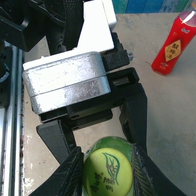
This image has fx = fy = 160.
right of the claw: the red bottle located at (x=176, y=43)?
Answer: Yes
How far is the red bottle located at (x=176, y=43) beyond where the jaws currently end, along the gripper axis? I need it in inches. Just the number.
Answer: 13.8
